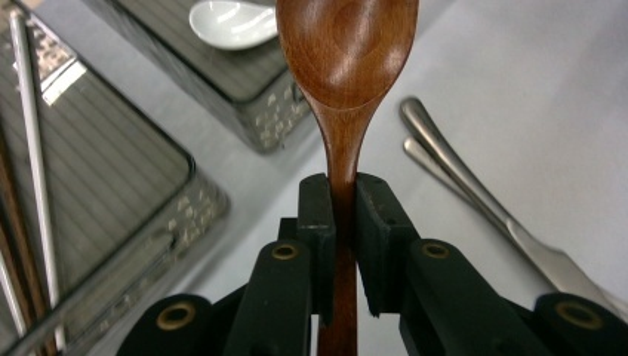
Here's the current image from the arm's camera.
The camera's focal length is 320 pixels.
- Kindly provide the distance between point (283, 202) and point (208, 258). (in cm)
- roughly 6.1 cm
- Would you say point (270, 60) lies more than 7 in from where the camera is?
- yes
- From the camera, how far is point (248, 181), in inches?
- Estimated at 8.7 in.
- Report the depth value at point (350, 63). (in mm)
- Its depth is about 83 mm.
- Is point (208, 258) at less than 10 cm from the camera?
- no
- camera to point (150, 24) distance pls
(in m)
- Maybe 0.251 m.
